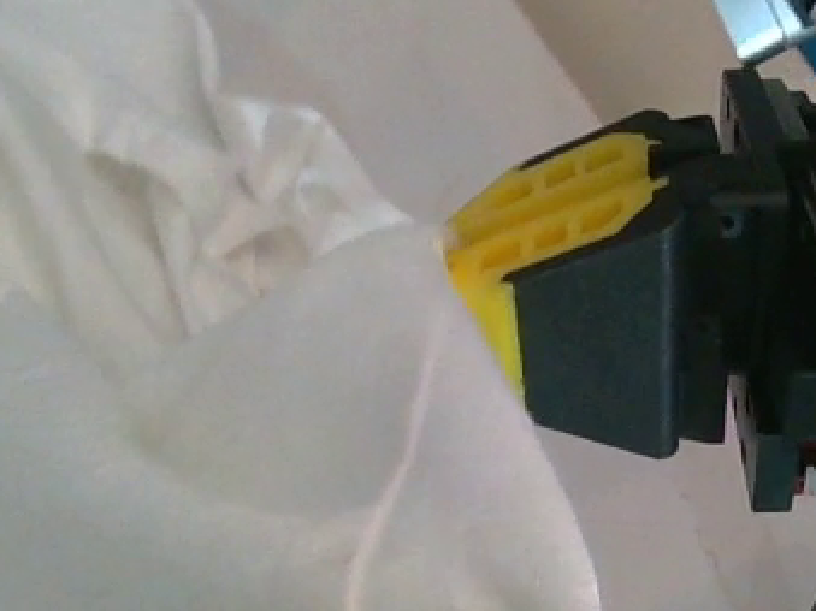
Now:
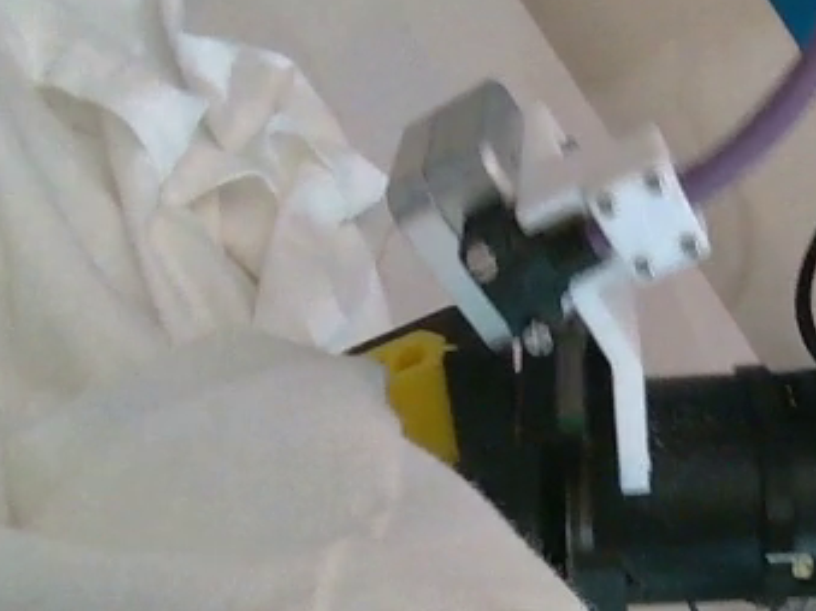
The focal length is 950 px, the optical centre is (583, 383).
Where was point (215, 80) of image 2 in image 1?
[250, 137]
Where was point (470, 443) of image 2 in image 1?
moved
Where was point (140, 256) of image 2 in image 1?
[181, 308]
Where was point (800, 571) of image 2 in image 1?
moved
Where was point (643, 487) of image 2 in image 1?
moved
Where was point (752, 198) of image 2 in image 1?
hidden
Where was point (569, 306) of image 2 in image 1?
moved
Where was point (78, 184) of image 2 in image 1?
[123, 243]
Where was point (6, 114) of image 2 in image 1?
[57, 180]
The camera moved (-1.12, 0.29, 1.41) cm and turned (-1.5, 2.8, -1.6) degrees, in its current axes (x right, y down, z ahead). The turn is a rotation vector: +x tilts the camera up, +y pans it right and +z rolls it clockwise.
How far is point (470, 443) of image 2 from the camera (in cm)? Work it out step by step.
In image 1: it moved, so can't triangulate
Depth by eye ≈ 20.0 cm
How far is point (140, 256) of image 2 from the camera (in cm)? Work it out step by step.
In image 1: (181, 308)
Lens distortion: small
With the camera's turn undone = (181, 308) rotated by (1.5, -2.8, 1.6) degrees = (127, 269)
Parallax in x = 127 - 140 = -13 px
Pixels from centre = 127 - 583 = -456 px
Depth = (focal length × move right - pixels from centre × move ahead) / parallax = (950 × (-1.12) - (-456) × 1.41) / (-13) = (-1064 - (-642.96)) / (-13) = -421.04 / (-13) = 32.4 cm
